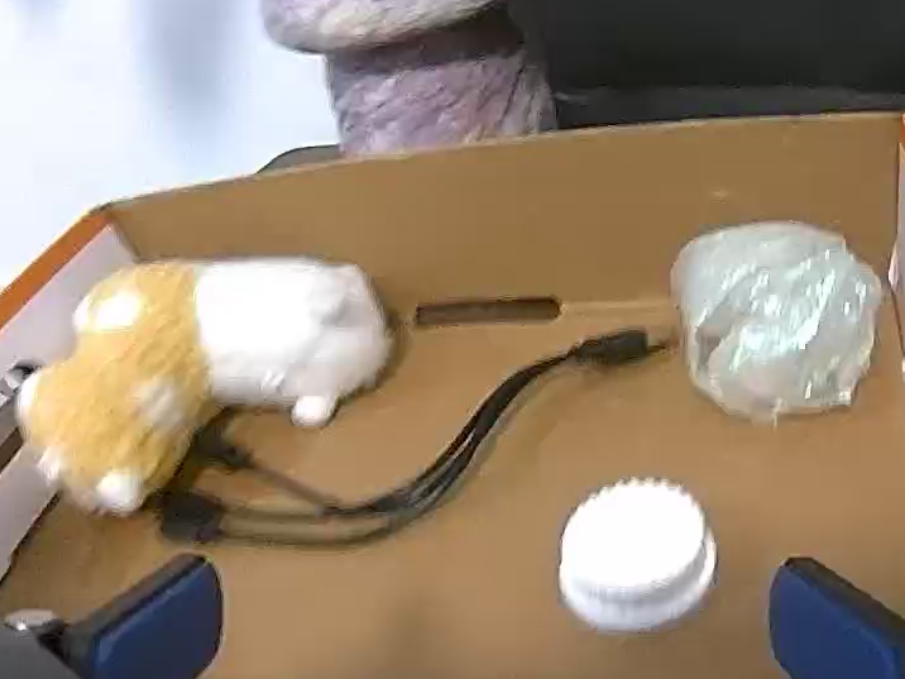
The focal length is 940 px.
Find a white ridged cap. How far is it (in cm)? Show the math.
Position in the image: (640, 544)
Edges: (561, 555), (717, 555)
Size in pixels = 717 − 561 = 156 px
Real size ≈ 4.0 cm
Depth = focal length × real size ÷ size in pixels = 940 × 4.0 ÷ 156 = 24.1 cm
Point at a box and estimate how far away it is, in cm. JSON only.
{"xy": [422, 653], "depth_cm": 24.0}
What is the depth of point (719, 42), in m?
0.328
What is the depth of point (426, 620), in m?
0.248
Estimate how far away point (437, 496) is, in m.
0.280
